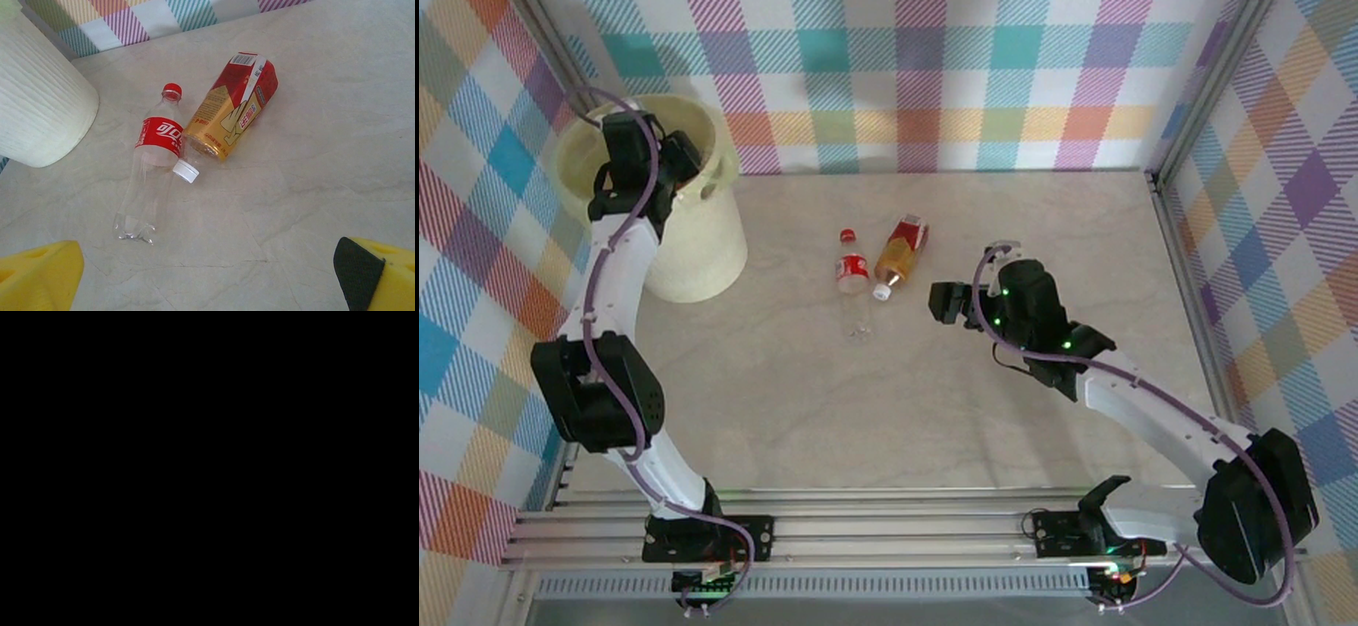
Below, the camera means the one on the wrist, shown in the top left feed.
Relative to my fingertips, how far to the side is the red-label bottle near <152, 171>, in cm? Roughly is fine.
Left: 7 cm.

How far the fingers are from the red-and-gold bottle near <230, 106>, in cm? Roughly is fine.
23 cm.

How far is the red-label bottle near <152, 171> beyond where the jaws currently end, along the gripper axis, in cm? Roughly is fine.
21 cm.

